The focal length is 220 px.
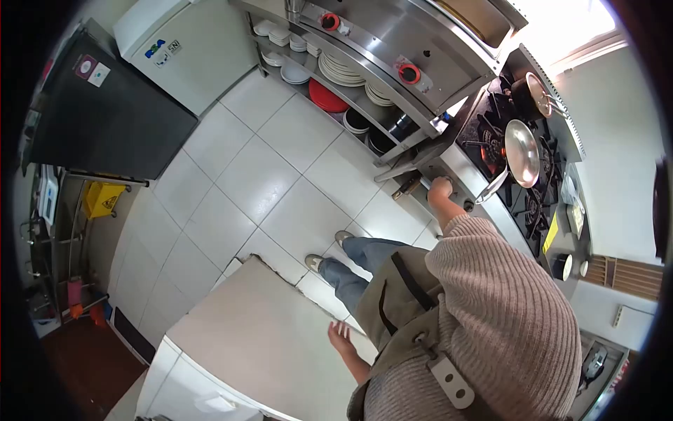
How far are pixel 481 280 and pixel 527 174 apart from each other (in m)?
0.559

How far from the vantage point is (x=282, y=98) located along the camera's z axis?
3.741 ft

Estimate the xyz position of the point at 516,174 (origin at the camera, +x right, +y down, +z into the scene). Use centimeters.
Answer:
(55.5, -10.8, 50.4)

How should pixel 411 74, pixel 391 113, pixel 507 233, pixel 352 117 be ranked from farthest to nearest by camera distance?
pixel 352 117
pixel 391 113
pixel 507 233
pixel 411 74

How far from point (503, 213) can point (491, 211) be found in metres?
0.046

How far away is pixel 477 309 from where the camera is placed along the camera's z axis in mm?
150

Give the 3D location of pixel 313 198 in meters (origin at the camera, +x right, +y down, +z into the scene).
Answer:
(-0.164, -0.060, 1.241)

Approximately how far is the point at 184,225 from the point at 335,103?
1.195m

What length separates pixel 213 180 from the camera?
1.131 meters

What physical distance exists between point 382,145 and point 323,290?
1.030 meters

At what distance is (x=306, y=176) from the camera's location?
122.3 cm

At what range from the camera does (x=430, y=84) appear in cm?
46.0

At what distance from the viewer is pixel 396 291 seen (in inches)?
21.83

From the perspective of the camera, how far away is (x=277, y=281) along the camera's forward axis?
1189 millimetres

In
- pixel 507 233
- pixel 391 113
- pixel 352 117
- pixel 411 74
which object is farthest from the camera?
pixel 352 117

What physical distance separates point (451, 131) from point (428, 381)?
624mm

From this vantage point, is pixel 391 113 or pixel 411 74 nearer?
pixel 411 74

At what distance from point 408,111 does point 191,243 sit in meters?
1.402

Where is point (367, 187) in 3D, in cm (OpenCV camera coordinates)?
(15.7, -12.7, 128.6)

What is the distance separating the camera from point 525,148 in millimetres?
487

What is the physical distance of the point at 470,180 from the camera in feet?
1.688
